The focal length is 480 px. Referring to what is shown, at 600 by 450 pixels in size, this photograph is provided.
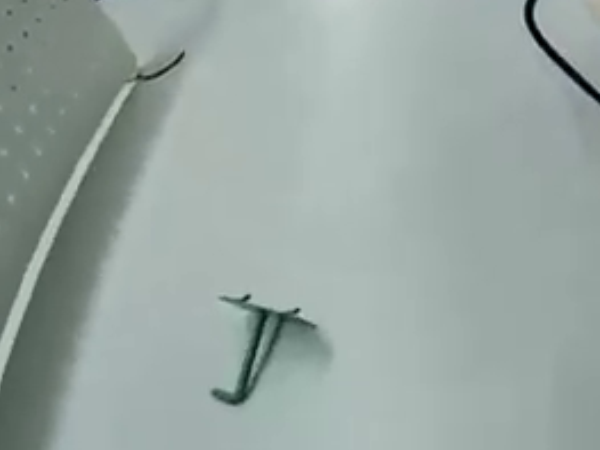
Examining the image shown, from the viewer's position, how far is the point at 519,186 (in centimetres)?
20.2

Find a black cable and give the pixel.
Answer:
[530,12]

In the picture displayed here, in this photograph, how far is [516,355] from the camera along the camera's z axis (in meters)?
0.154

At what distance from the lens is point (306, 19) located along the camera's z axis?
1.351 feet

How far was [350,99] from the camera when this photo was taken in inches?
11.62

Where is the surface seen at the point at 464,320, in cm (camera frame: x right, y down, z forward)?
(6.2, 3.4, 17.0)

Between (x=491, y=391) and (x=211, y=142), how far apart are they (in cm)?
24.4

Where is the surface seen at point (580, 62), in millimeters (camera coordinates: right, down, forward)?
(165, -106, 246)

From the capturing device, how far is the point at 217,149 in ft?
1.033

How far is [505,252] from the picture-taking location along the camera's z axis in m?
0.183

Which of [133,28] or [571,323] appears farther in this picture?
[133,28]

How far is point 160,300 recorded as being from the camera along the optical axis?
0.793ft

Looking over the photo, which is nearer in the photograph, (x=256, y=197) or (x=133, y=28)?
(x=256, y=197)

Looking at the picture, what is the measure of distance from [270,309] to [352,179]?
0.087 meters

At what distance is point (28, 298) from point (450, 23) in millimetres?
359

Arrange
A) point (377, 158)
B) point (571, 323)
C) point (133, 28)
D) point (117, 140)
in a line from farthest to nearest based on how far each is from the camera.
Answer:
point (133, 28) → point (117, 140) → point (377, 158) → point (571, 323)

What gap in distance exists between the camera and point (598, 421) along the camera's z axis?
12.6 centimetres

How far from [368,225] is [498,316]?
76 millimetres
